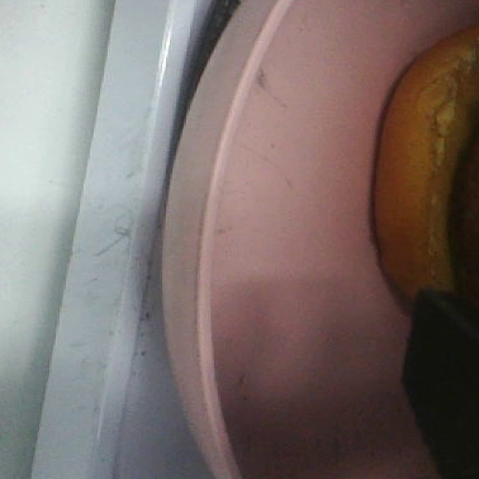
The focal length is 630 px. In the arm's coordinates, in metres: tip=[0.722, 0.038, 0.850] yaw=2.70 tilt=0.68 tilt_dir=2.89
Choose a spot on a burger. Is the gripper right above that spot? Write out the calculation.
Burger: at (472, 188)
Where the gripper would land: (173, 326)
Gap right in the picture ≈ 0.103 m
Gap up in the picture ≈ 0.013 m
Picture right, in the arm's axes = (cos(yaw), sin(yaw)) = (cos(2.70), sin(2.70)) = (-0.904, 0.427)
Picture up, in the arm's axes = (-sin(yaw), cos(yaw)) = (-0.427, -0.904)
Move = gap right × picture right + gap up × picture up = 0.103 × (-0.904, 0.427) + 0.013 × (-0.427, -0.904) = (-0.099, 0.032) m
New position = tip + move = (0.722, 0.038) + (-0.099, 0.032) = (0.623, 0.070) m
Length of the move = √((-0.099)² + 0.032²) = 0.104 m
Lined up (within 0.02 m)? 0.104 ≥ 0.02, so no
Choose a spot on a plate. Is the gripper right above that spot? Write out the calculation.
Plate: at (295, 276)
Where the gripper would land: (173, 326)
Gap right in the picture ≈ 0.068 m
Gap up in the picture ≈ -0.017 m (measured parallel to the ground, though from here the point appears above the landing spot)
Picture right, in the arm's axes = (cos(yaw), sin(yaw)) = (cos(2.70), sin(2.70)) = (-0.904, 0.427)
Picture up, in the arm's axes = (-sin(yaw), cos(yaw)) = (-0.427, -0.904)
Move = gap right × picture right + gap up × picture up = 0.068 × (-0.904, 0.427) + (-0.017) × (-0.427, -0.904) = (-0.054, 0.044) m
New position = tip + move = (0.722, 0.038) + (-0.054, 0.044) = (0.668, 0.082) m
Length of the move = √((-0.054)² + 0.044²) = 0.070 m
Lined up (within 0.02 m)? 0.070 ≥ 0.02, so no
